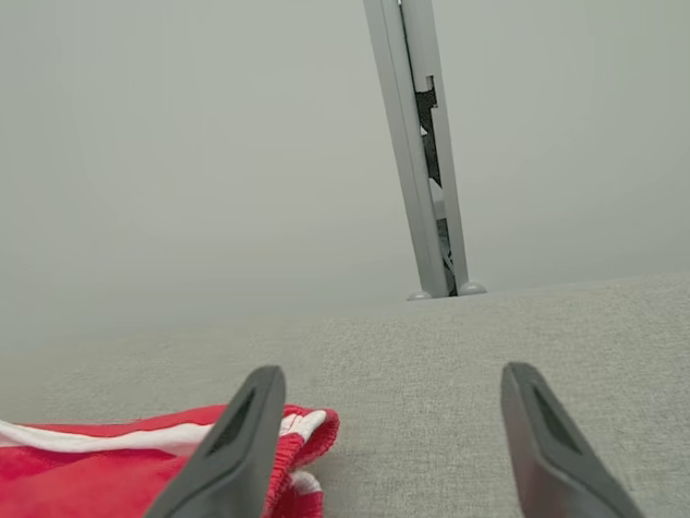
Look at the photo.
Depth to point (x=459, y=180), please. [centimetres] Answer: Depth: 67.3 cm.
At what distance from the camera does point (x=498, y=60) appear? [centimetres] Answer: I'd say 61.2 cm.
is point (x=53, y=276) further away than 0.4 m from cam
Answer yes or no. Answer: Yes
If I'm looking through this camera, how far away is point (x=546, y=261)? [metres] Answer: Around 0.686 m.
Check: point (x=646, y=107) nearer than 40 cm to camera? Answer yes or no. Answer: No
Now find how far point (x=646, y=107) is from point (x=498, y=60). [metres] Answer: roughly 0.171 m
